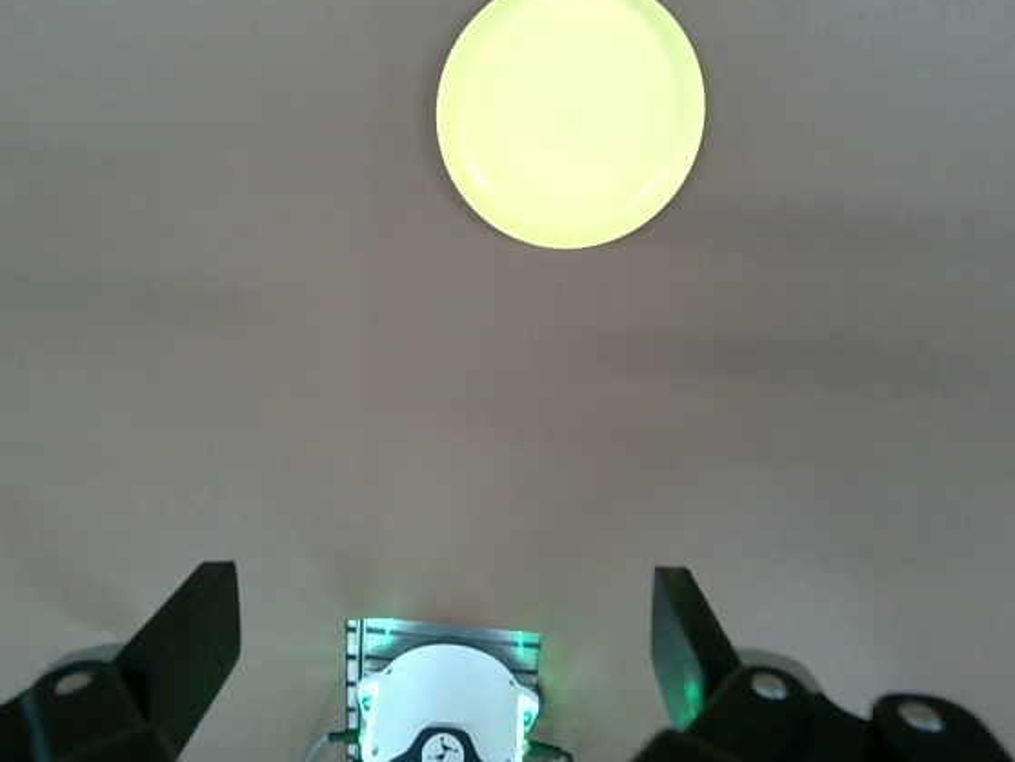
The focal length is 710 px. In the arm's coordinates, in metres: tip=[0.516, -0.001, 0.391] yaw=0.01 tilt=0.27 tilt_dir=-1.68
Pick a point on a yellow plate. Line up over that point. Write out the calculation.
Yellow plate: pixel (570, 90)
Spot straight below the gripper: (495, 213)
Error right in the image ~ 0.053 m
Error up in the image ~ 0.086 m
Image right, in the arm's axes = (cos(yaw), sin(yaw)) = (cos(0.01), sin(0.01)) = (1.000, 0.010)
Image up, in the arm's axes = (-sin(yaw), cos(yaw)) = (-0.010, 1.000)
Move = error right * image right + error up * image up = 0.053 * (1.000, 0.010) + 0.086 * (-0.010, 1.000) = (0.052, 0.087) m
Goal = tip + move = (0.516, -0.001) + (0.052, 0.087) = (0.568, 0.086) m
Length of the move = sqrt(0.052**2 + 0.087**2) = 0.101 m
Lined up to begin with (within 0.02 m)? 0.101 >= 0.02, so no
